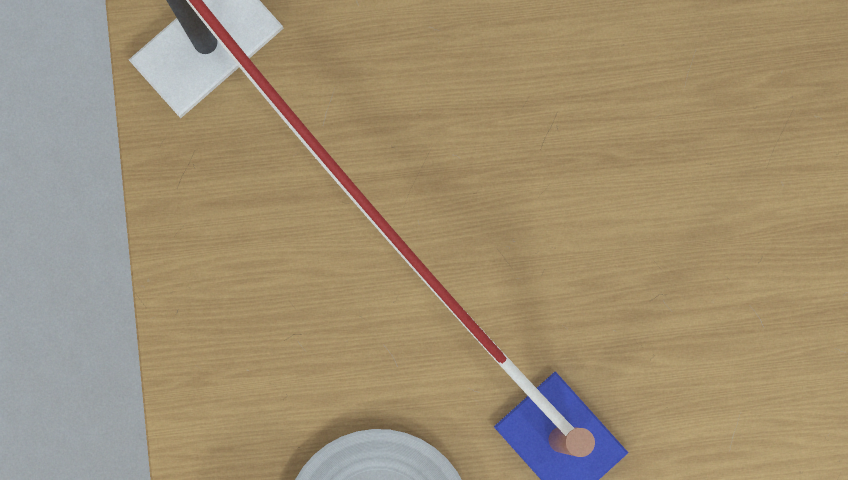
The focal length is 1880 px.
Find the depth of the surface at column 289, row 3.
=> Around 5.6 feet
Find the depth of the surface at column 418, row 48.
=> Around 5.6 feet
Find the depth of the surface at column 106, row 105.
=> Around 8.6 feet
Find the depth of the surface at column 438, row 234.
=> Around 5.5 feet
